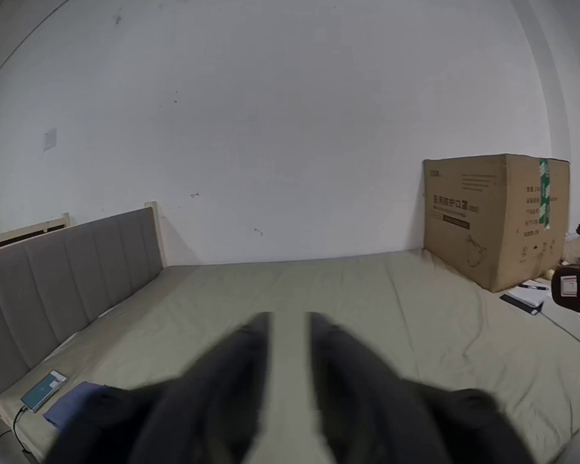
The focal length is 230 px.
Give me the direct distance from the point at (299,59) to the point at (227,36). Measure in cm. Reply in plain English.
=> Around 44.7 cm.
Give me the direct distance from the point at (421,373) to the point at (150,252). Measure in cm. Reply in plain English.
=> Around 124.8 cm.
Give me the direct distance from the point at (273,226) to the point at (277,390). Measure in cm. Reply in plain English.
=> Around 86.5 cm.
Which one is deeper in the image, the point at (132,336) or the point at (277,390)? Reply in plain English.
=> I'd go with the point at (132,336).
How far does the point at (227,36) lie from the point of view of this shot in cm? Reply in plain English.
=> 96.8 cm, roughly.
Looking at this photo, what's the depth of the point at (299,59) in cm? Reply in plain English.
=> About 99.4 cm from the camera.
